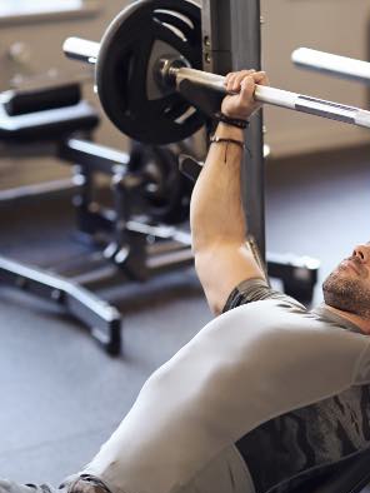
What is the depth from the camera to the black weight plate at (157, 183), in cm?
587.1
